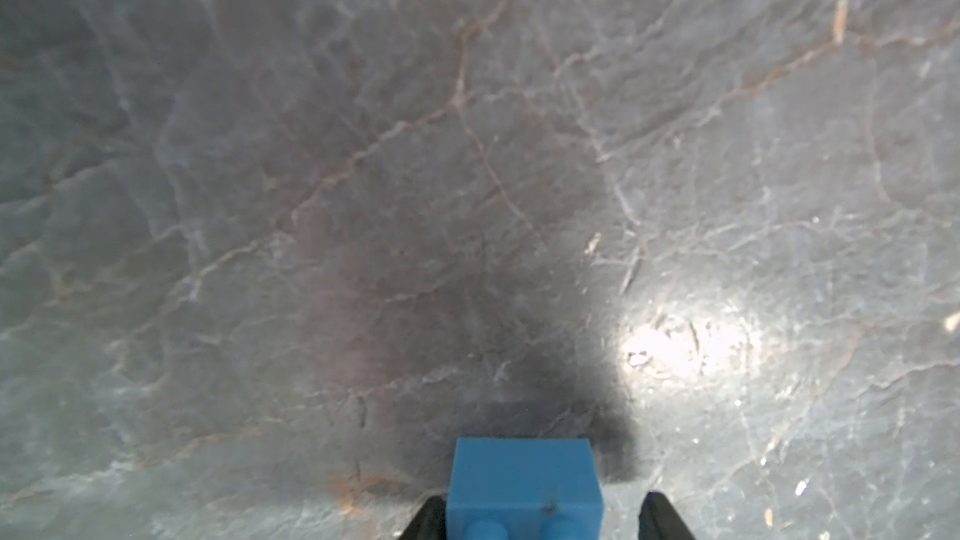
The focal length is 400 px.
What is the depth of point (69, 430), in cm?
8.7
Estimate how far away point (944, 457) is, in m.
0.112
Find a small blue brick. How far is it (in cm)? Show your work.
Pixel: (526, 502)
Edges: (447, 533), (598, 536)
Size in the image = √((598 − 447)² + (536 − 533)²) = 151 px
Real size ≈ 3.1 cm
Distance = focal length × real size / size in the image = 400 × 3.1 / 151 = 8.2 cm
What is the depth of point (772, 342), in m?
0.094
